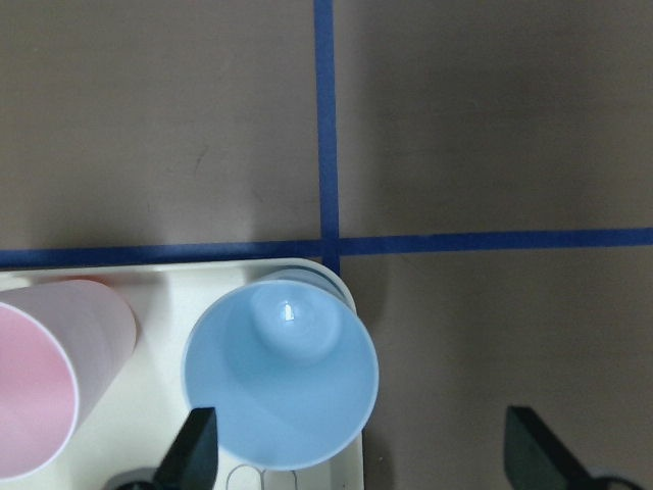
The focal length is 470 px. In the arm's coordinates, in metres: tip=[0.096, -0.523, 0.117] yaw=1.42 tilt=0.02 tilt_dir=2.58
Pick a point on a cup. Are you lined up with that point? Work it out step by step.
Cup: pixel (66, 331)
Where the gripper would land: (359, 378)
Gap right in the picture ≈ -0.119 m
Gap up in the picture ≈ 0.022 m
Picture right, in the arm's axes = (cos(yaw), sin(yaw)) = (cos(1.42), sin(1.42)) = (0.150, 0.989)
Picture up, in the arm's axes = (-sin(yaw), cos(yaw)) = (-0.989, 0.150)
Move = gap right × picture right + gap up × picture up = -0.119 × (0.150, 0.989) + 0.022 × (-0.989, 0.150) = (-0.040, -0.114) m
New position = tip + move = (0.096, -0.523) + (-0.040, -0.114) = (0.056, -0.637) m
Distance to move = √((-0.040)² + (-0.114)²) = 0.121 m
Lined up (within 0.02 m)? 0.121 ≥ 0.02, so no
